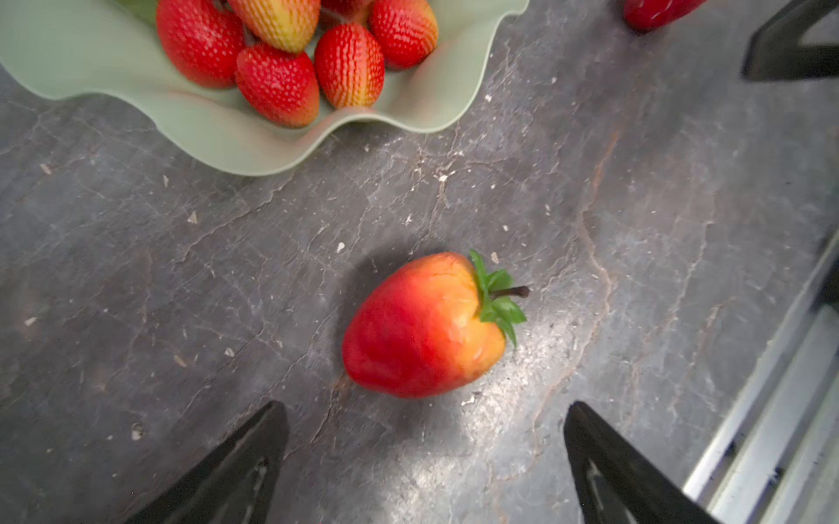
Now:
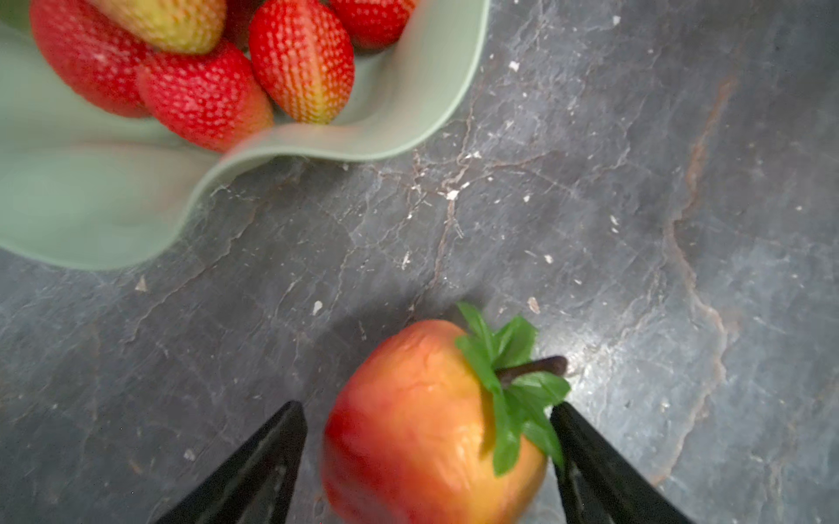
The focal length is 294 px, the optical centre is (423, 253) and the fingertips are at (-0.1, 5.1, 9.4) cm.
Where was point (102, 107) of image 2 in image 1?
[187, 75]
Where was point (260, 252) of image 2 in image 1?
[297, 203]
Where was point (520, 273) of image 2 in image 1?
[486, 235]
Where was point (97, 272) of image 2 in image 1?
[152, 204]
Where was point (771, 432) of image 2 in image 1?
[633, 345]
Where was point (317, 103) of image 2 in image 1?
[360, 99]
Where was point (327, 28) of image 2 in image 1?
[374, 51]
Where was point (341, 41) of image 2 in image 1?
[381, 61]
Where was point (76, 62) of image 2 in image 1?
[190, 40]
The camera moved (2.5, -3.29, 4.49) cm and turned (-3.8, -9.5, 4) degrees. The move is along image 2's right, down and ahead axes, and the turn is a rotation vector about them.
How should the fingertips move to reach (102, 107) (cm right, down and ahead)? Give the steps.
Same point in image 1: (187, 75)
Lens distortion: small
Without the rotation = (187, 75) rotated by (3.8, 9.5, -4) degrees = (240, 84)
Shift in x = 240 - 102 = 138 px
Pixels from centre = 240 - 423 = -183 px
Depth = (focal length * move right - pixels from centre * move ahead) / shift = (294 * 2.5 - (-183) * 4.49) / 138 = (735 - (-821.67)) / 138 = 1556.67 / 138 = 11.3 cm
Right of the camera ~ -12.4 cm
Down from the camera ~ -5.3 cm
From the fingertips = (right, down, depth) - fingertips = (-12.4, -5.3, 11.3) - (-0.1, 5.1, 9.4) = (-12.3, -10.4, 1.9) cm
Between the fingers? no
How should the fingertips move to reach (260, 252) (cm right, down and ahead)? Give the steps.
Same point in image 1: (297, 203)
Lens distortion: small
Without the rotation = (297, 203) rotated by (3.8, 9.5, -4) degrees = (347, 193)
Shift in x = 347 - 260 = 87 px
Pixels from centre = 347 - 423 = -76 px
Depth = (focal length * move right - pixels from centre * move ahead) / shift = (294 * 2.5 - (-76) * 4.49) / 87 = (735 - (-341.24)) / 87 = 1076.24 / 87 = 12.4 cm
Right of the camera = (x - centre x) * depth / focal length = (260 - 423) * 12.4 / 294 = -6.9 cm
Down from the camera = (y - centre y) * depth / focal length = (252 - 253) * 12.4 / 294 = 0.0 cm
From the fingertips = (right, down, depth) - fingertips = (-6.9, 0.0, 12.4) - (-0.1, 5.1, 9.4) = (-6.8, -5.1, 3.0) cm
Between the fingers? no
